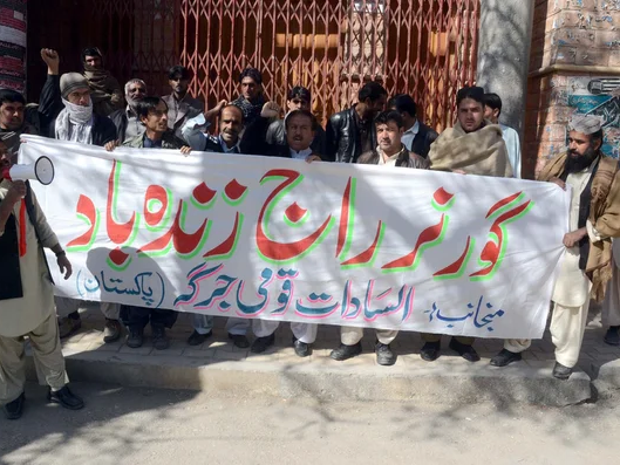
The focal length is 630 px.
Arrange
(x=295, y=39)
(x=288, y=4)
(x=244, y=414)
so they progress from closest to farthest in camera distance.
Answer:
(x=244, y=414) < (x=288, y=4) < (x=295, y=39)

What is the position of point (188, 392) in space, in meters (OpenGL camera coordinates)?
(-0.79, -1.04, -4.09)

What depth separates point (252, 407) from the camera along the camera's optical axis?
12.9 feet

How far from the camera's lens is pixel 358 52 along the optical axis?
6983 millimetres

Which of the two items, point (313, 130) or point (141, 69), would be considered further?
point (141, 69)

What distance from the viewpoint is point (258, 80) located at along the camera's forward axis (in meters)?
5.24

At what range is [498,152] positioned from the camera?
14.0 feet

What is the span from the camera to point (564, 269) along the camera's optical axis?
403cm

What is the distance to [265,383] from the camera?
406 cm

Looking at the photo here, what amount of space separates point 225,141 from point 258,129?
504mm

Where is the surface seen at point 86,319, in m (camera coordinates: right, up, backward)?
(-1.76, -0.68, -4.97)

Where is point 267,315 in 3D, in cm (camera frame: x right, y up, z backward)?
(-28, -55, -421)

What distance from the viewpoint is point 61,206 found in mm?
4289

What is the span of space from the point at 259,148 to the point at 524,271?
6.94ft

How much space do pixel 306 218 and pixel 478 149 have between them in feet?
4.11

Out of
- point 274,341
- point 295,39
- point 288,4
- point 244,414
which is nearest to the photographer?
point 244,414

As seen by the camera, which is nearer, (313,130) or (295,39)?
(313,130)

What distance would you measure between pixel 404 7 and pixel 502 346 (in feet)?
15.0

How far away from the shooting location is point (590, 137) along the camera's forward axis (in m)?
3.86

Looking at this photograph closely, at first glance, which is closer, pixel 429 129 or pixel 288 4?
pixel 429 129

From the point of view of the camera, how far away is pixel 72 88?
14.7 feet

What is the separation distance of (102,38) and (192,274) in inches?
170

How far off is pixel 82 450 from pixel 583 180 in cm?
335
